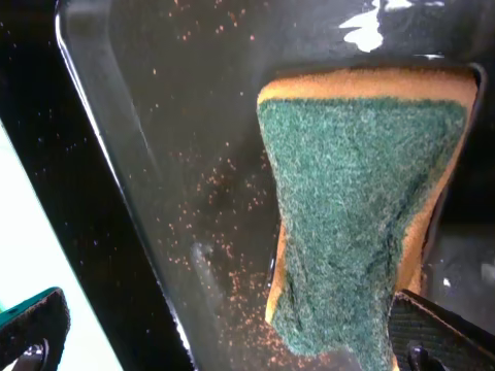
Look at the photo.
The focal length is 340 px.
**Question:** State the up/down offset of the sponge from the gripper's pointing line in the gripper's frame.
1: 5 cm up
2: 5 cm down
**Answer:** 1

